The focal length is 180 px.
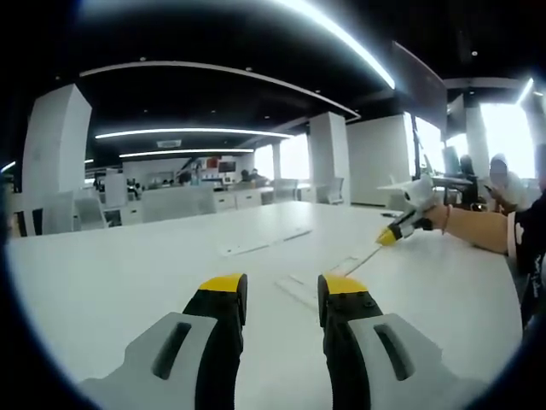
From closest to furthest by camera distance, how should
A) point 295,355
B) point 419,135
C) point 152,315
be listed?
point 295,355 < point 152,315 < point 419,135

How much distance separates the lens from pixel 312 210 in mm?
941

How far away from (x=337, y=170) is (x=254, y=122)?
2457mm

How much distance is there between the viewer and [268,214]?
2.900 feet

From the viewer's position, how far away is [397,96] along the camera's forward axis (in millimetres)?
2714

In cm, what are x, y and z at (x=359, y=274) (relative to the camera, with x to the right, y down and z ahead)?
(14.1, 12.7, 27.9)

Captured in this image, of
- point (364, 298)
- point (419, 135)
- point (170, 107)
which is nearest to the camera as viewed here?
point (364, 298)

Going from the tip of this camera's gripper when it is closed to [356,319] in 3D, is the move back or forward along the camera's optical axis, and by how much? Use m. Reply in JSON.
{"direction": "back", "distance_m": 0.067}

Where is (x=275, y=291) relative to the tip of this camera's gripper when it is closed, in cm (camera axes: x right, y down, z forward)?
(-0.3, 8.9, 13.4)

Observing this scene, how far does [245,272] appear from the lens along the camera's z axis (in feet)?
1.06

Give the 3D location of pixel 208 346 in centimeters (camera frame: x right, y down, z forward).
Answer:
(-2.4, 5.0, 4.4)

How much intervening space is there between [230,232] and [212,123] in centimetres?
436.0

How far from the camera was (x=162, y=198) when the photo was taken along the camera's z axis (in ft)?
2.92

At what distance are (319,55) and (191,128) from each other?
3513 mm

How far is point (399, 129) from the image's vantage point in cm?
355.6

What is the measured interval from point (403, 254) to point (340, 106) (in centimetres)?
413.1

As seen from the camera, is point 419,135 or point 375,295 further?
point 419,135

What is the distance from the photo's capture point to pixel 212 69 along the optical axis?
210.5 cm

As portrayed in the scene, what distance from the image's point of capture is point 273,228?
0.63 m

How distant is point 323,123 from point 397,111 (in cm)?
205.1

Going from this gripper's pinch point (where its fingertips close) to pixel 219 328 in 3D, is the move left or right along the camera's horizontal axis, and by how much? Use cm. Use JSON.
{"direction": "left", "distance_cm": 2.2}

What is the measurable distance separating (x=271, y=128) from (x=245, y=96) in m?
1.86

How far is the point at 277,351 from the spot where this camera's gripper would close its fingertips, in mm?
104

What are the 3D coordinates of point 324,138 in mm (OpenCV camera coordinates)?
(1053, -1476, 3971)

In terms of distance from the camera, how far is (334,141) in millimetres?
3850

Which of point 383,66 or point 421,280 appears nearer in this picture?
point 421,280

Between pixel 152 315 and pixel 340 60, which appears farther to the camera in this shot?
pixel 340 60
